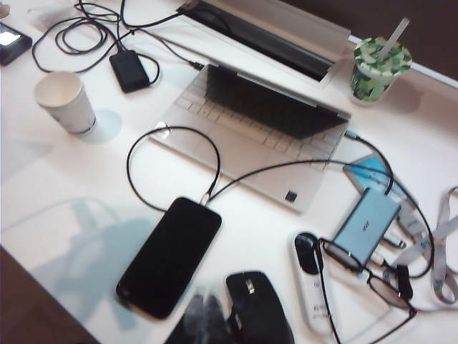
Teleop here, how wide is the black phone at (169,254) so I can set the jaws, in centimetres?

I'd put it at 8.3 cm.

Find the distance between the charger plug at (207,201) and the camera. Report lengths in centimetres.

It's 49.8 cm away.

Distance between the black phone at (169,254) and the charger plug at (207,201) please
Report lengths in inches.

Roughly 3.8 in.

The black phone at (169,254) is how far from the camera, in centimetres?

The depth is 45.3 cm.

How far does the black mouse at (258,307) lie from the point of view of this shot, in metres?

0.390 m, roughly.

